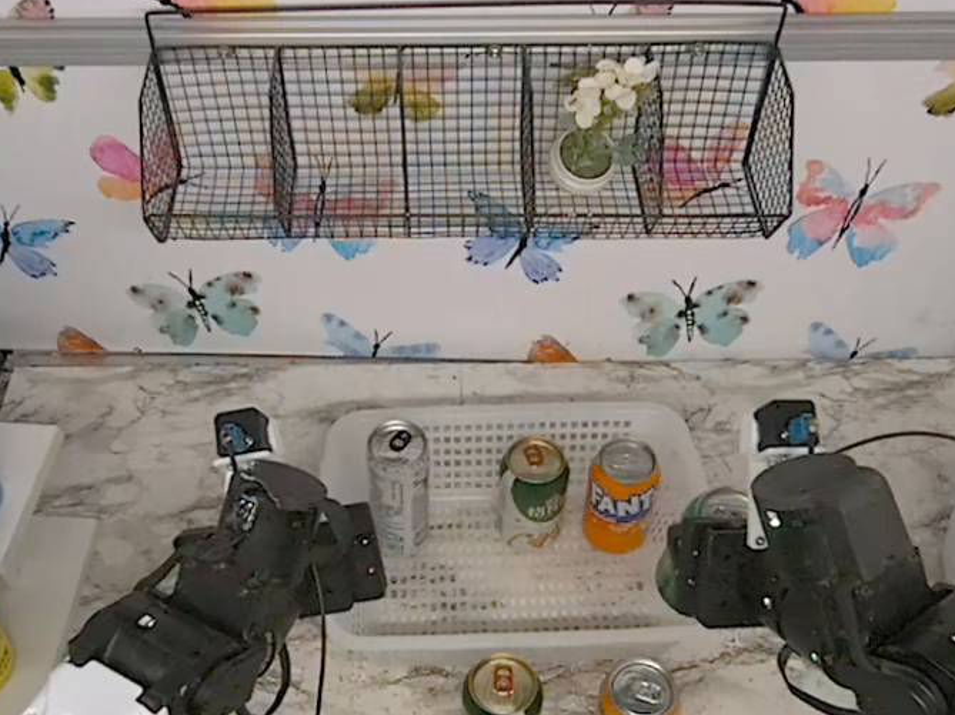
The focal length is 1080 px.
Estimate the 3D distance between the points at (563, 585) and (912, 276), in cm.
52.5
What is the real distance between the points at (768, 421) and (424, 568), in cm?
45.1
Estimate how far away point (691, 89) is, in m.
0.977
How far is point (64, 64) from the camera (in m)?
0.997
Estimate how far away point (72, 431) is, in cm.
117.4
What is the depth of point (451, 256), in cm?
115.7
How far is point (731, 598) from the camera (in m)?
0.691
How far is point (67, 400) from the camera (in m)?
1.204
